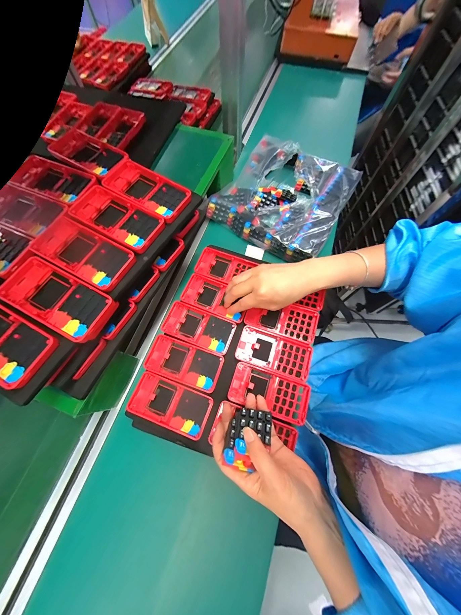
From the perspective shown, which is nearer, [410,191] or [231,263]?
[231,263]

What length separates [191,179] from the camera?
1.532 feet

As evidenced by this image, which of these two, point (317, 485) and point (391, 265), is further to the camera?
point (391, 265)

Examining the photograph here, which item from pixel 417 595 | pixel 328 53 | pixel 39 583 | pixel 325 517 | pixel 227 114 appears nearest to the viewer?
pixel 417 595

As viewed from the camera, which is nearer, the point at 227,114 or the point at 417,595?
the point at 417,595

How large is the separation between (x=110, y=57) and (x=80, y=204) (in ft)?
2.879

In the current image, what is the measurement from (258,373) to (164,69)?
1342mm

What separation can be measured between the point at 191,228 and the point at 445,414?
39.3cm

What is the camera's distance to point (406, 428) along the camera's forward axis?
0.712 ft

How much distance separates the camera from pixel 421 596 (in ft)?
0.477

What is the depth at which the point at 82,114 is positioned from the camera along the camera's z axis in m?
0.492

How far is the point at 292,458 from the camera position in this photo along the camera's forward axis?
271 mm

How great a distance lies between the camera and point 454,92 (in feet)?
1.513

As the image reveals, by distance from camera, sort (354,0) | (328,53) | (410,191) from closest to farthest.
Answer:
(410,191) → (328,53) → (354,0)

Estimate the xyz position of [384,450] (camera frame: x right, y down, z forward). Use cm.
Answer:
(17.1, 15.8, 23.5)

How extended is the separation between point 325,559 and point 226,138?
69.8cm

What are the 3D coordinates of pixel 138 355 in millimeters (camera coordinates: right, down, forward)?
(-173, 90, 402)

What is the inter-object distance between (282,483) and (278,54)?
1293 millimetres

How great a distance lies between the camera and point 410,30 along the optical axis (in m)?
0.752

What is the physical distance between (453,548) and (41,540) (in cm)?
49.9

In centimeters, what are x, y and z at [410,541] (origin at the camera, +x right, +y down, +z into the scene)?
(15.5, 20.1, 18.3)

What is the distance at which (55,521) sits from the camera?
31.9 centimetres

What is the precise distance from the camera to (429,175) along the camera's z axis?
0.505m
